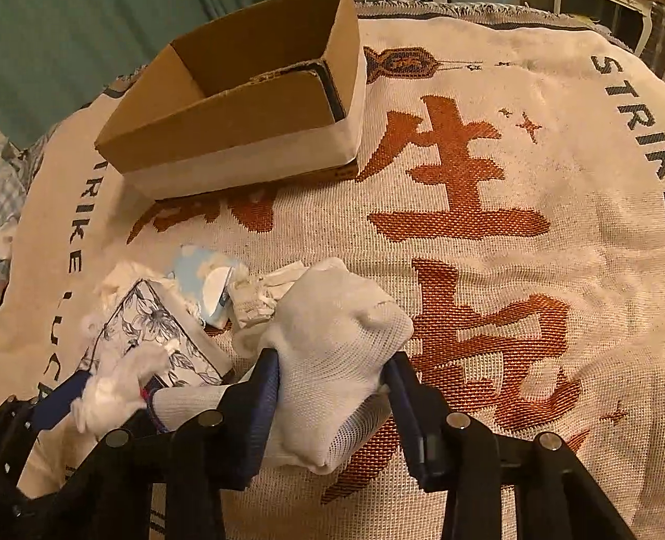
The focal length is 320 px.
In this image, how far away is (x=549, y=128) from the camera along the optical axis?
0.23m

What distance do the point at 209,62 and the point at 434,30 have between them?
29.1 cm

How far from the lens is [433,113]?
263 mm

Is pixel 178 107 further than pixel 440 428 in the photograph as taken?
Yes

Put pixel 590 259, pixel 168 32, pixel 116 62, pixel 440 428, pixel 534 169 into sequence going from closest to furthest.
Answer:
pixel 440 428 → pixel 590 259 → pixel 534 169 → pixel 116 62 → pixel 168 32

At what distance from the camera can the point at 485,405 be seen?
0.15m

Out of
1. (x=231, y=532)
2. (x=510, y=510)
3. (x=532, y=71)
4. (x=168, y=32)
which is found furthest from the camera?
(x=168, y=32)

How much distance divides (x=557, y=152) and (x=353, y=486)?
30.6 cm

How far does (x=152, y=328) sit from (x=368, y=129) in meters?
0.24

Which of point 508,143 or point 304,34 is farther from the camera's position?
point 304,34

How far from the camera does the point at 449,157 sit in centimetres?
24.2

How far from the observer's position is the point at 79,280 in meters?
0.31

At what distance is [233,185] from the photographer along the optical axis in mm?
249

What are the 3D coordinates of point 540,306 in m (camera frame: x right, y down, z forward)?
(0.134, 0.023, 0.175)

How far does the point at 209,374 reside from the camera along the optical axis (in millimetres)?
166

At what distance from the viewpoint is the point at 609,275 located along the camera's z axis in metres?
0.18

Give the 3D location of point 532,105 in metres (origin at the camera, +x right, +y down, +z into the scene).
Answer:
(0.201, -0.166, 0.246)

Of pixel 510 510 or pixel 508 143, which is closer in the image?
pixel 510 510

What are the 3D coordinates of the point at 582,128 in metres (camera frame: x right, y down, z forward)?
(0.245, -0.140, 0.221)

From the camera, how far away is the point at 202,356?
169 millimetres

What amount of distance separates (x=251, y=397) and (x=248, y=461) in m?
0.02

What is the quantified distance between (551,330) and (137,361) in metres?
0.25

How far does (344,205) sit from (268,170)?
0.06m
